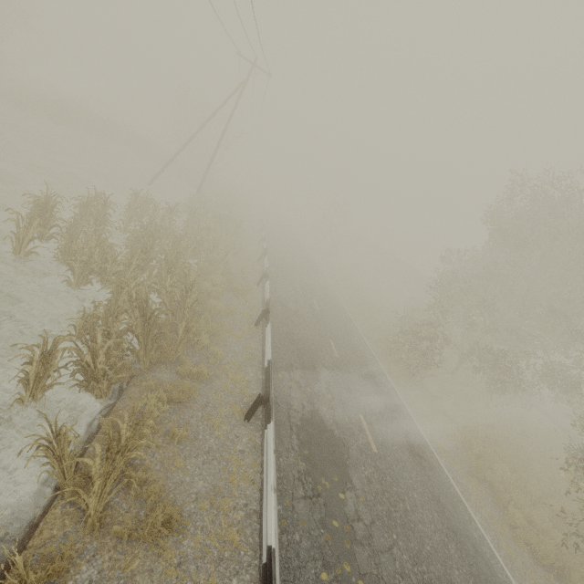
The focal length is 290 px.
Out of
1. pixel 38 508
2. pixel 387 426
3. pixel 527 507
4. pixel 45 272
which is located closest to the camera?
pixel 38 508

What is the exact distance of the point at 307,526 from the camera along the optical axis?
231 inches

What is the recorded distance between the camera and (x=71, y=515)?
4.37 meters

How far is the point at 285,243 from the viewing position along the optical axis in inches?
1315

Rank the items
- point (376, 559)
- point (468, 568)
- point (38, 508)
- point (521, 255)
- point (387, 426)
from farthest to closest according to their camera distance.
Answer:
point (521, 255)
point (387, 426)
point (468, 568)
point (376, 559)
point (38, 508)

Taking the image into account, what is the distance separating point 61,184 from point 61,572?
699 inches

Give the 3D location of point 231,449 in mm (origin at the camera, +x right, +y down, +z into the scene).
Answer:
(-1397, 3624, 6723)

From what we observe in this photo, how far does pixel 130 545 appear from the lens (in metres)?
4.38

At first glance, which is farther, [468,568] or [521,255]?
[521,255]

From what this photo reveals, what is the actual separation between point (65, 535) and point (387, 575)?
5831 mm

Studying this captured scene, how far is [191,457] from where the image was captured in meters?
6.04

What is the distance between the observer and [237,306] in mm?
13352

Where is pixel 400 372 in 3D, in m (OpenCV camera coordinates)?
(6.44, 4.81, 17.39)

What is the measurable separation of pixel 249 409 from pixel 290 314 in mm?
7978

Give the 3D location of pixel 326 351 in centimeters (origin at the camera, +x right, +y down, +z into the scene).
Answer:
(159, 278, 1357)

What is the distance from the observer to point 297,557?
5293 mm

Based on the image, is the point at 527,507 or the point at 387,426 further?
the point at 527,507

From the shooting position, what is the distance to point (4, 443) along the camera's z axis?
16.7 feet

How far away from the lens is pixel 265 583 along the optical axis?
168 inches

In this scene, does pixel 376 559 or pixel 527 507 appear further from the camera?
pixel 527 507

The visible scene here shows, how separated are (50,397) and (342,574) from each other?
677 centimetres
